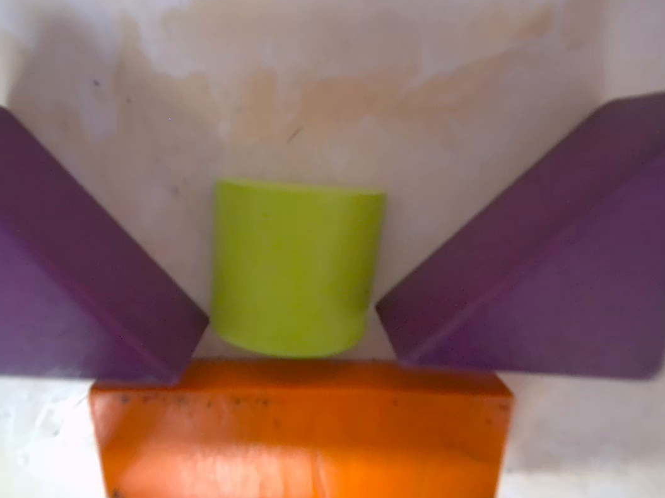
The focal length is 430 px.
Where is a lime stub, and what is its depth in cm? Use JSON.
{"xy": [294, 266], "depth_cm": 8.0}
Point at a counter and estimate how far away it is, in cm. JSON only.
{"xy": [327, 31], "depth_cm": 8.4}
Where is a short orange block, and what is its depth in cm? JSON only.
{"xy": [300, 437], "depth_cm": 9.4}
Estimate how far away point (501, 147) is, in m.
0.089
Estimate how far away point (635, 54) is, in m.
0.084
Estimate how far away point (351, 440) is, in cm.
9.3
